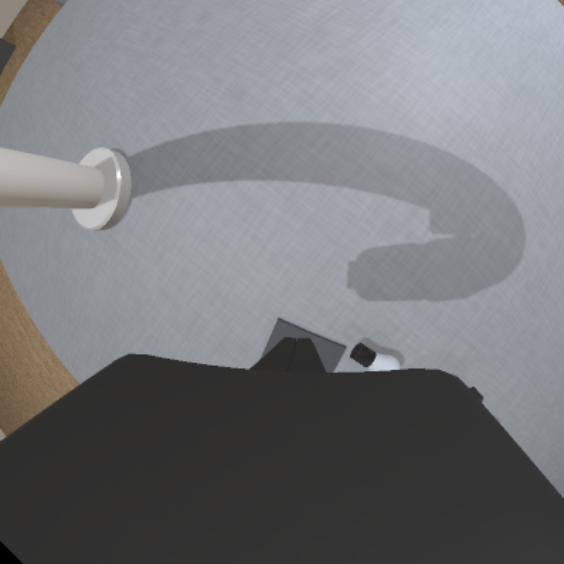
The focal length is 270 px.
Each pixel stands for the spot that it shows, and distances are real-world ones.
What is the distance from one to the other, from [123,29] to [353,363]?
506mm

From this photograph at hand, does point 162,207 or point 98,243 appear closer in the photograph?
point 162,207

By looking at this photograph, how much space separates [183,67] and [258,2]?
114mm

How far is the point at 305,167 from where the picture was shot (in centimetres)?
21.6

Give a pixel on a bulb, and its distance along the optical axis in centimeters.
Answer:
[373,359], 21.9 centimeters

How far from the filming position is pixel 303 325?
0.799ft

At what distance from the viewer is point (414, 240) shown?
0.699 feet

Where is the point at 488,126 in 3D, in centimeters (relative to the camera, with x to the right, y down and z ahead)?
(19.8, -14.8, 17.7)

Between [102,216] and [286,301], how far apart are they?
208 millimetres

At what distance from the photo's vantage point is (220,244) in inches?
9.47

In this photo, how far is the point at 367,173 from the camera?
0.683 ft

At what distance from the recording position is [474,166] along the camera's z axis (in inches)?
7.44

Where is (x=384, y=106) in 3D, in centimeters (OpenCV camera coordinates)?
(8.8, -15.5, 19.2)

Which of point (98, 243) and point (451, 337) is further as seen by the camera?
point (98, 243)

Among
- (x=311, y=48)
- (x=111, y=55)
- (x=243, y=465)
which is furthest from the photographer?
(x=111, y=55)

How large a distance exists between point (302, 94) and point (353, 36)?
0.089 meters

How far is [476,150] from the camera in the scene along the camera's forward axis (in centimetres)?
18.5

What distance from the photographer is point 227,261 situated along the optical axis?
24.3 centimetres
